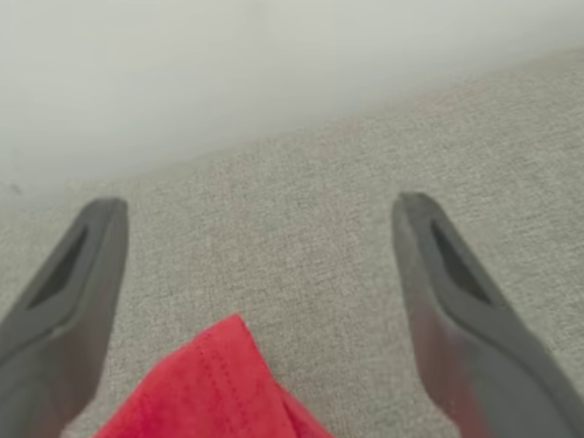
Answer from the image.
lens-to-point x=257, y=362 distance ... 206mm.
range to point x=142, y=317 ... 259mm.
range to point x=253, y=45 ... 445mm.
